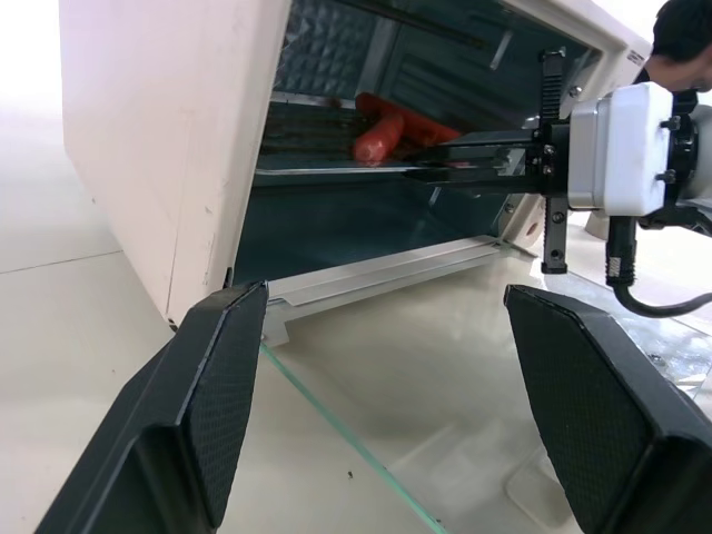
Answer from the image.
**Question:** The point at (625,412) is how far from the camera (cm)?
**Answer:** 6.2 cm

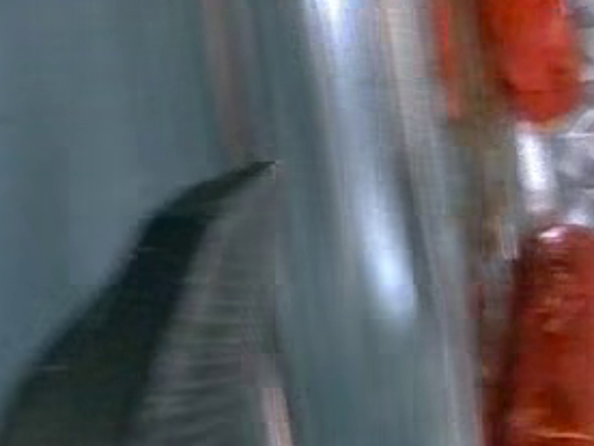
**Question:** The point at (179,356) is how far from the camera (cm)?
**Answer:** 7.0 cm

